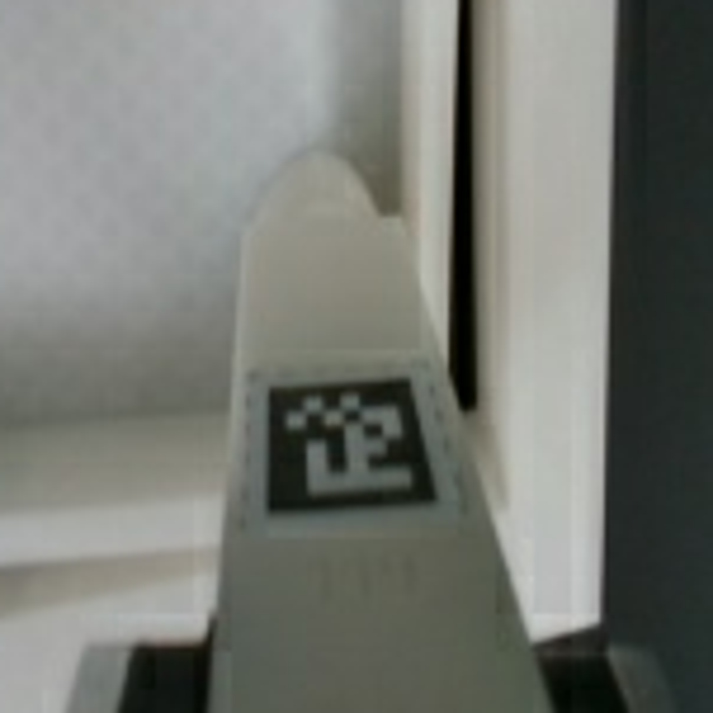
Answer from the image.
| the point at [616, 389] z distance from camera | 19 centimeters |
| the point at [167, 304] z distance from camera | 17 centimeters |
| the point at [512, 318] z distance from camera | 16 centimeters |
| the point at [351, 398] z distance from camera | 9 centimeters |
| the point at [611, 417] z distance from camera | 19 centimeters |
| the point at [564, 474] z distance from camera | 16 centimeters |
